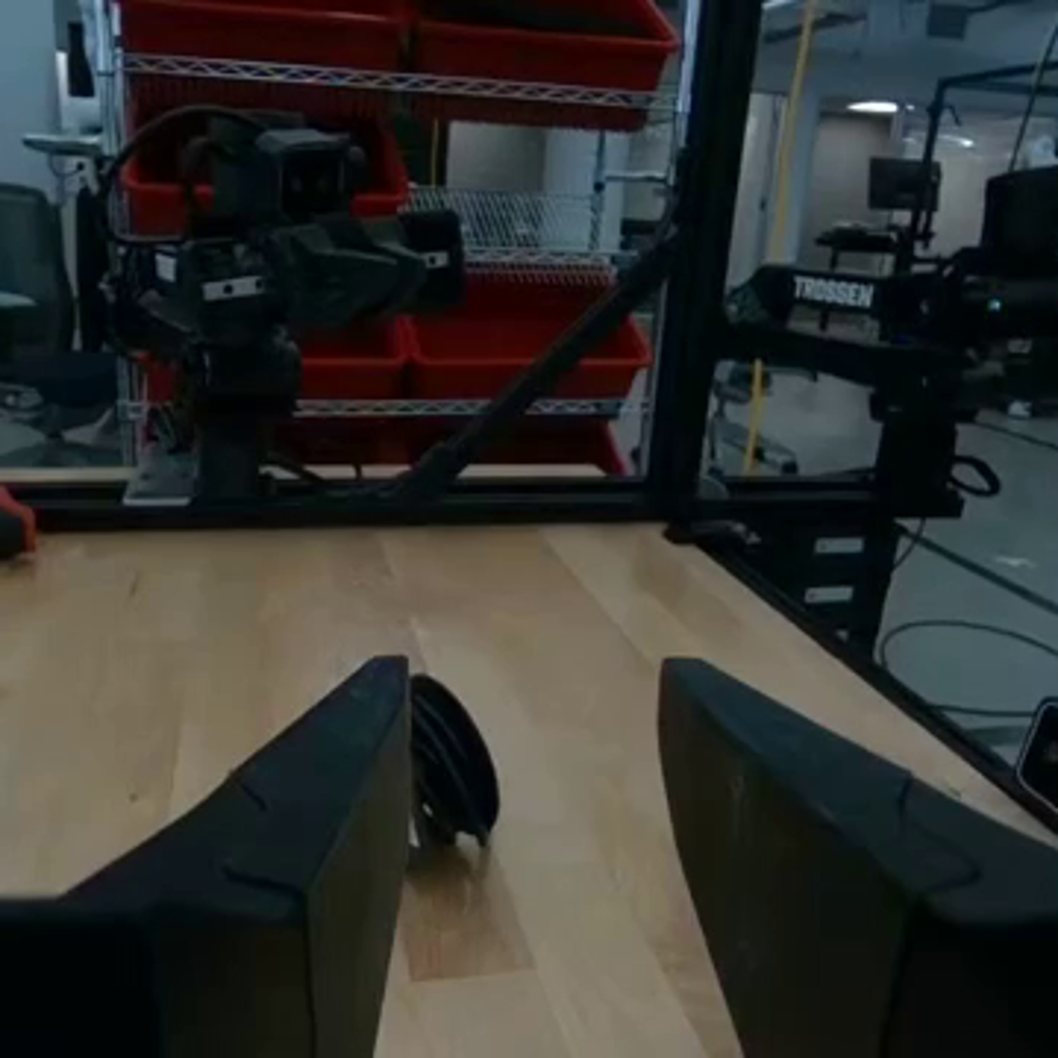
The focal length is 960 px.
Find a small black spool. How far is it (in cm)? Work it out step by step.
Location: (454, 768)
Edges: (451, 693), (458, 834)
Size in pixels = sqrt((458 - 451)**2 + (834 - 693)**2) = 141 px
Real size ~ 5.4 cm
Depth = focal length * real size / size in pixels = 960 * 5.4 / 141 = 36.8 cm
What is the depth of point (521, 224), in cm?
226.9
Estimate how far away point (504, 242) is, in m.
2.250
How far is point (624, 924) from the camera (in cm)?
34.5
